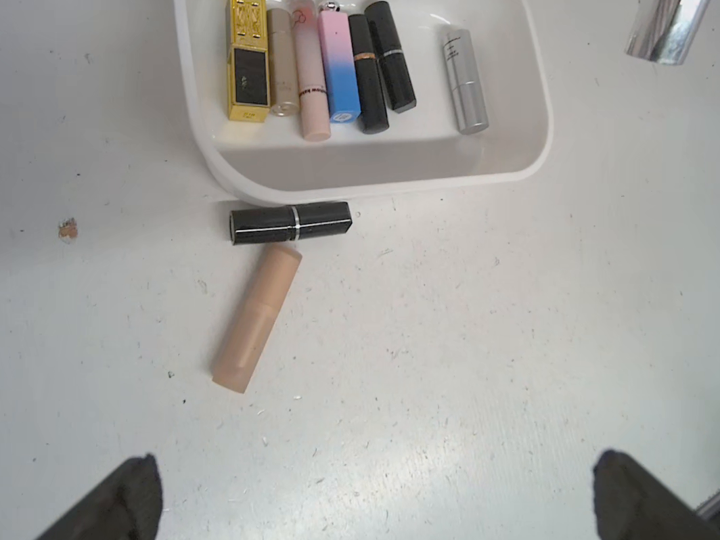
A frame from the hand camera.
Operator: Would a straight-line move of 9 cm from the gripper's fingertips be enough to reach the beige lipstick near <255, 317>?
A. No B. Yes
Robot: A
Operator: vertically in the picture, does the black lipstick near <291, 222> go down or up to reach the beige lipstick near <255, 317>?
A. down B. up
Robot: A
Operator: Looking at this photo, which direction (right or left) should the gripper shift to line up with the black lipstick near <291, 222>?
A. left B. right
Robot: A
